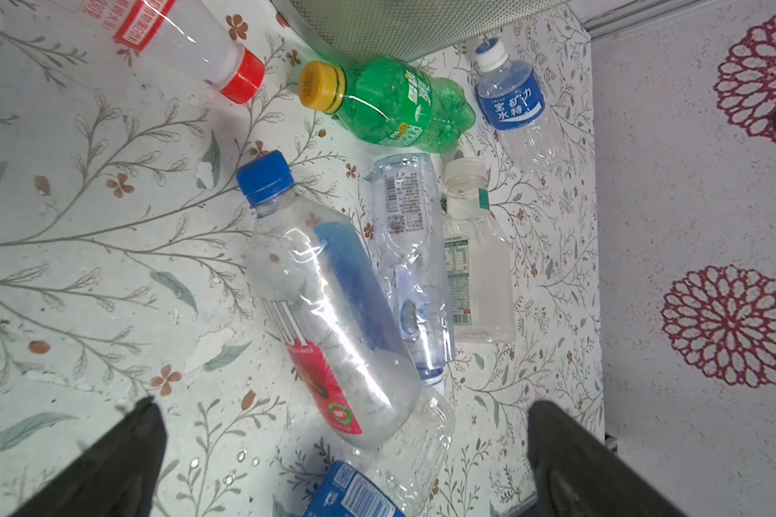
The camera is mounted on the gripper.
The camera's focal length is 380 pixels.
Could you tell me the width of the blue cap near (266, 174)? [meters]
0.029m
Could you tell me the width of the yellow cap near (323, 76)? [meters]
0.031m
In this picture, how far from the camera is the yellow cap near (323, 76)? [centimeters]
25.0cm
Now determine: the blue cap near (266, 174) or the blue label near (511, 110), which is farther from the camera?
The blue label
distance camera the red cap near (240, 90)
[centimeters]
23.0cm
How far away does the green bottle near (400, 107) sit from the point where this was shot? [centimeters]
27.7cm
